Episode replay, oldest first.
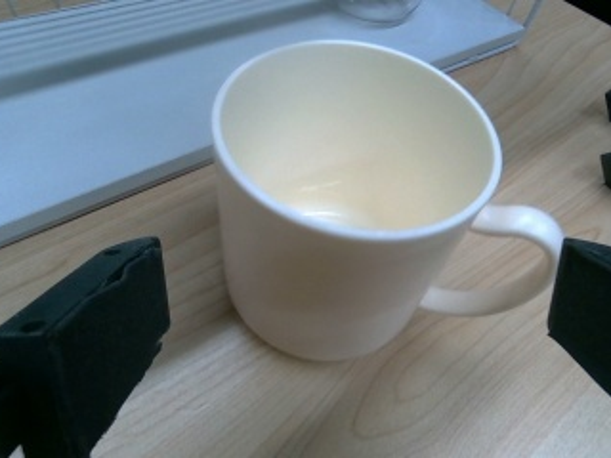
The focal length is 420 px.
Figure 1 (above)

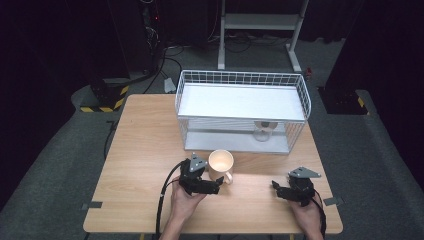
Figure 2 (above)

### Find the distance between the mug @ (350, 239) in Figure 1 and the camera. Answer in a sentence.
The estimated depth of the mug @ (350, 239) in Figure 1 from the camera is 9.6 cm.

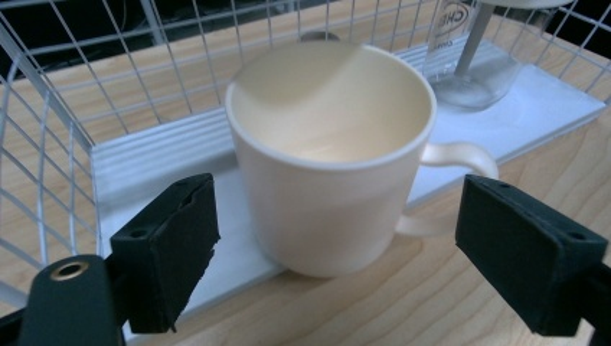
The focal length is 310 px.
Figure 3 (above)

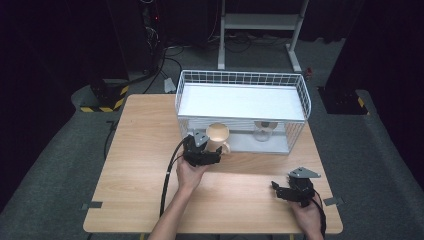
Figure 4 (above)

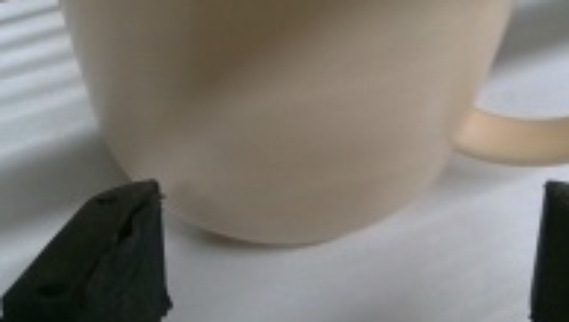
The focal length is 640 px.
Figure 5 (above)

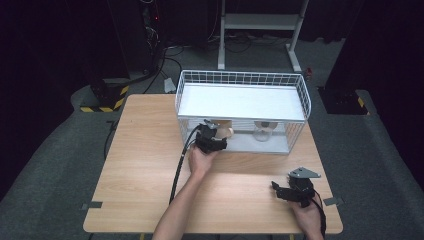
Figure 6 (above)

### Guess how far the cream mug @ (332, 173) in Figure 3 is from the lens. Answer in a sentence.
The camera sees the cream mug @ (332, 173) in Figure 3 at a depth of 10.1 cm.

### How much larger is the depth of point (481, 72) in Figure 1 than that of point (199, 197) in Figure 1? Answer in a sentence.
The depth of point (481, 72) in Figure 1 exceeds that of point (199, 197) in Figure 1 by 9.0 cm.

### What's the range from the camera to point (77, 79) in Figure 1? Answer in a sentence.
In camera coordinates, point (77, 79) in Figure 1 has a depth of 23.0 cm.

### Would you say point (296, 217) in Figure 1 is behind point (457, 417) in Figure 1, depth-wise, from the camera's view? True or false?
False

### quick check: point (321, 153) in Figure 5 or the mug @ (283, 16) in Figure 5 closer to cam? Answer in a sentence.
Comparing point (321, 153) in Figure 5 and the mug @ (283, 16) in Figure 5, the smaller distance from the camera belongs to the mug @ (283, 16) in Figure 5.

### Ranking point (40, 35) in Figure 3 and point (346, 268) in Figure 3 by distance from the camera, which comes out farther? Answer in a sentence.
For point (40, 35) in Figure 3 versus point (346, 268) in Figure 3, the deeper object is point (40, 35) in Figure 3.

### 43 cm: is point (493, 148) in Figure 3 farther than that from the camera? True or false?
False

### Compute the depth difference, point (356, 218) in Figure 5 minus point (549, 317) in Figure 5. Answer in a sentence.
Point (356, 218) in Figure 5 is farther from the camera than point (549, 317) in Figure 5 by 3.8 cm.

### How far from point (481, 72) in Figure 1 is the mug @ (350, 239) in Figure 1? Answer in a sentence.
Measured in 3D, the distance from the mug @ (350, 239) in Figure 1 to point (481, 72) in Figure 1 is 26.5 cm.

